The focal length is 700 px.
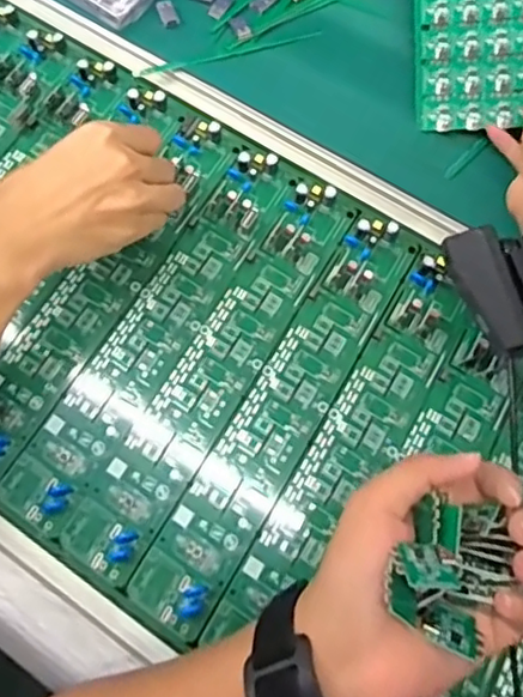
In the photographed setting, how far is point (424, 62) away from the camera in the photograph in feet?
1.61

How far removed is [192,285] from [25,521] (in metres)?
0.17

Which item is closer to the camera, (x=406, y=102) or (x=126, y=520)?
(x=126, y=520)

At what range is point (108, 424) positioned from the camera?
45.2 centimetres

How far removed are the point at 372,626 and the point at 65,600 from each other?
18.8cm

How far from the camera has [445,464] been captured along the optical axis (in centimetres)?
34.1

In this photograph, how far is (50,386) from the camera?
457mm

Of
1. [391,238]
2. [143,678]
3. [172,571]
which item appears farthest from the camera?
[391,238]

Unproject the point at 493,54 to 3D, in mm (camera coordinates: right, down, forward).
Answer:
(168, -210, 477)

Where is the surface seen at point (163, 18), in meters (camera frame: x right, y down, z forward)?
(-0.076, -0.253, 0.502)

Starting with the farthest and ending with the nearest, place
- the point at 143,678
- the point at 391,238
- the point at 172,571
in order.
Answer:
1. the point at 391,238
2. the point at 172,571
3. the point at 143,678

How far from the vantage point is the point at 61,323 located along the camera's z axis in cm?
46.5

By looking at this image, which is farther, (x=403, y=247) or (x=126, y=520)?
(x=403, y=247)

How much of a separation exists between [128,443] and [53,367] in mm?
69

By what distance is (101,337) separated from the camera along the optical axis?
463 millimetres

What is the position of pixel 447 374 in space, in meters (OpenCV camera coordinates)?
(0.117, 0.013, 0.465)

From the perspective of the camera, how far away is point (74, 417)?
453 mm

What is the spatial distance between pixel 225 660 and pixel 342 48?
0.40m

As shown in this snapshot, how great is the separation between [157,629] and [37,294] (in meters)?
0.21

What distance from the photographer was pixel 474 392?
463 mm

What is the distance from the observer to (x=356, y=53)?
1.653 ft

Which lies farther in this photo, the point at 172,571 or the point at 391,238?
the point at 391,238
